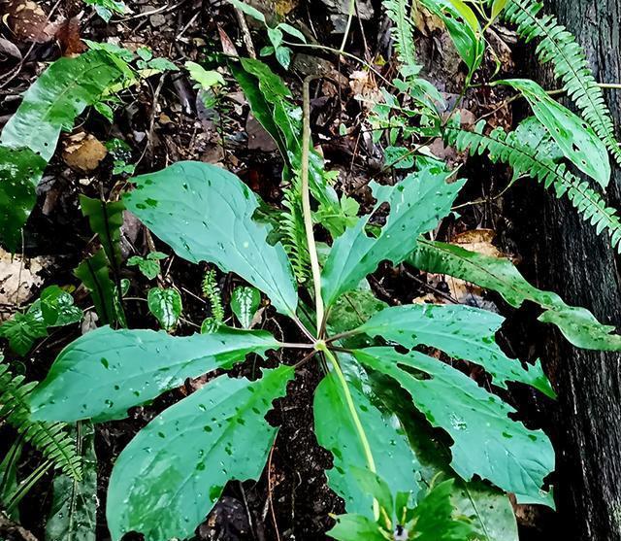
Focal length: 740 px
Edge to edge, the twig @ (245, 33) spans 7 mm.
The physical length of the lanceolate green leaf @ (133, 369) comes to roughly 124 mm.
The real width of the fallen leaf @ (83, 152) is roughly 31 mm.
Looking through the camera, the green plant @ (342, 388) is about 403 mm away.
Along the camera's viewing axis, the fallen leaf @ (83, 152) is 540 mm out.
